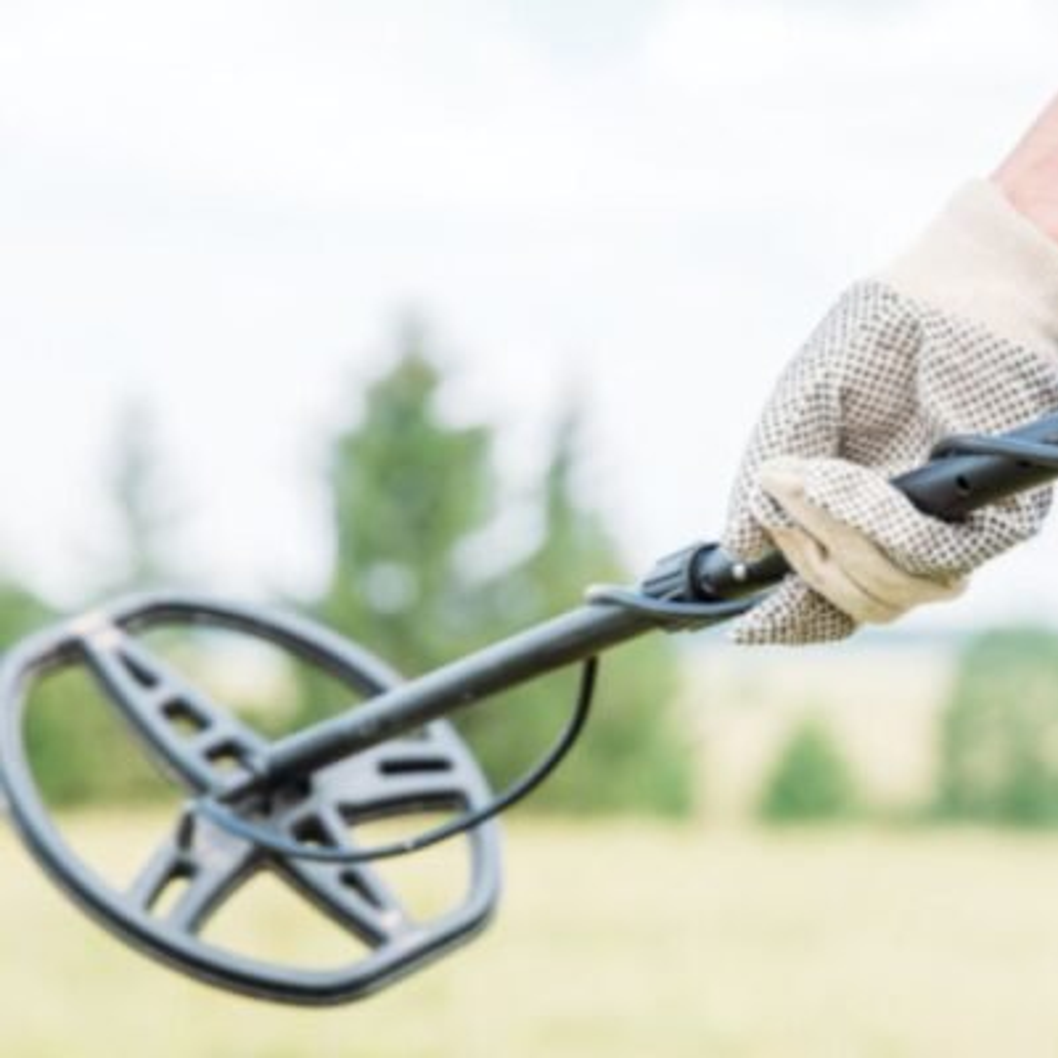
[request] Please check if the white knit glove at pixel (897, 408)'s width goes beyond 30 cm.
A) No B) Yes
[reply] A
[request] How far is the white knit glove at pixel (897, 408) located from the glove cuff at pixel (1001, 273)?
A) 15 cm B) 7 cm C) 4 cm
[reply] B
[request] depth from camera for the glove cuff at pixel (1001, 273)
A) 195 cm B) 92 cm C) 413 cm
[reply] A
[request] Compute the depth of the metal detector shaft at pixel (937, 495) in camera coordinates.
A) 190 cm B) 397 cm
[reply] A
